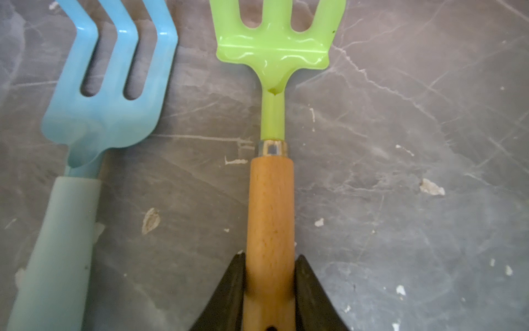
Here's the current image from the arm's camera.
fingertips to the light blue hand rake seen at (x=96, y=123) under 6.3 centimeters?
=> No
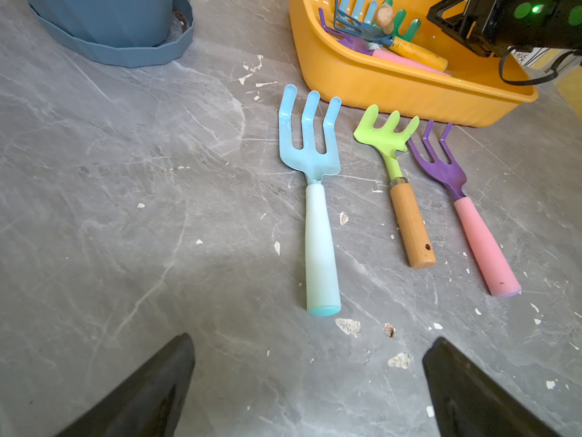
fingertips to the pink handle seen at (x=503, y=284) under 50 centimeters?
=> Yes
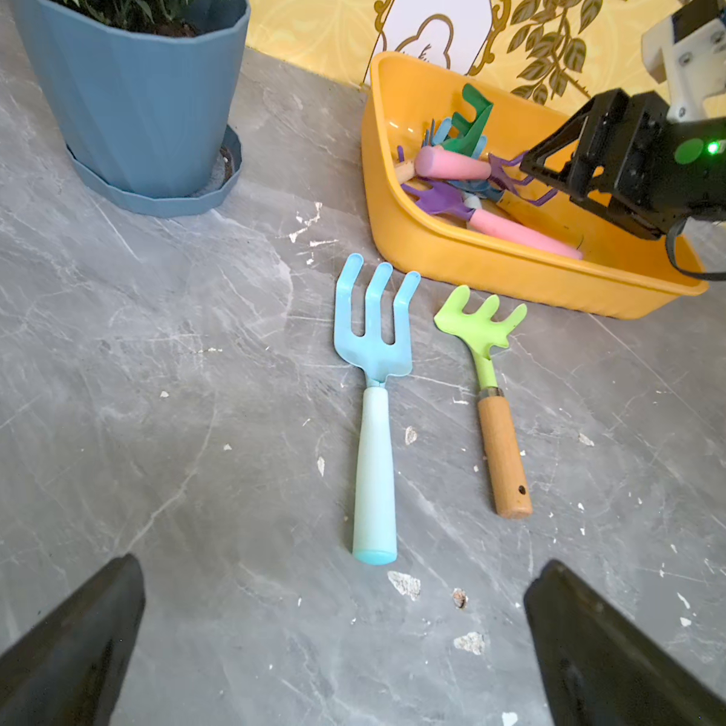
fingertips to the pink handle seen at (x=435, y=162) under 80 centimeters?
=> Yes
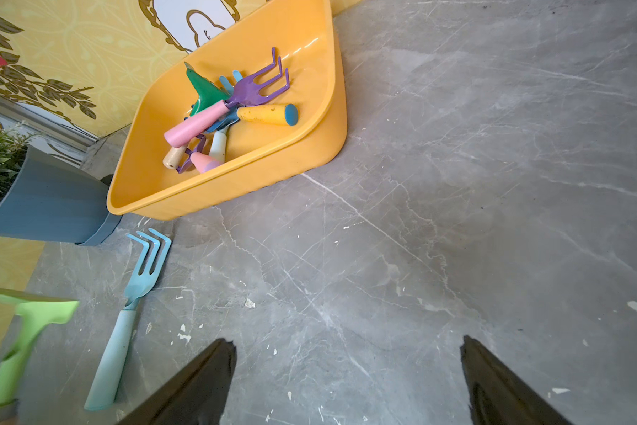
fingertips to the pale blue handle seen at (x=109, y=372) under 70 centimeters?
=> Yes
